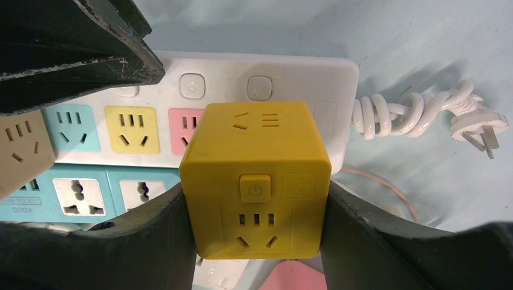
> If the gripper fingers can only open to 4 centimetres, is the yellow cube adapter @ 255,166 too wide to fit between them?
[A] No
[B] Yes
B
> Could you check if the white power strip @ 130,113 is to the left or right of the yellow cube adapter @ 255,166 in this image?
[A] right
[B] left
B
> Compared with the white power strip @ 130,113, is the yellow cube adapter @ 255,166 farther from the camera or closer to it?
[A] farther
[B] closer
B
